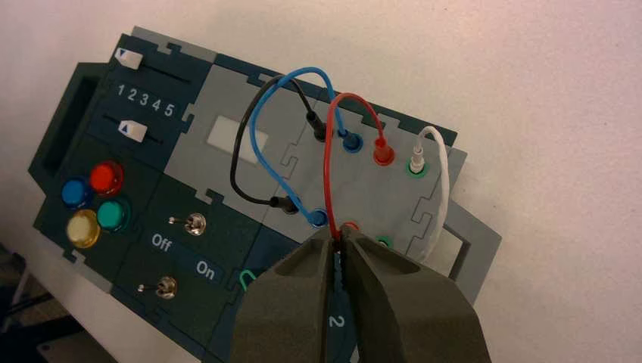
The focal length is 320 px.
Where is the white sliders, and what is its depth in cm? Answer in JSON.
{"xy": [132, 131], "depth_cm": 26.1}
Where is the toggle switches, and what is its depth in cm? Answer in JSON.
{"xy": [194, 223], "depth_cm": 24.3}
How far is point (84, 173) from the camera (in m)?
0.286
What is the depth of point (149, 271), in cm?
25.4
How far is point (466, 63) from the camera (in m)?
0.296
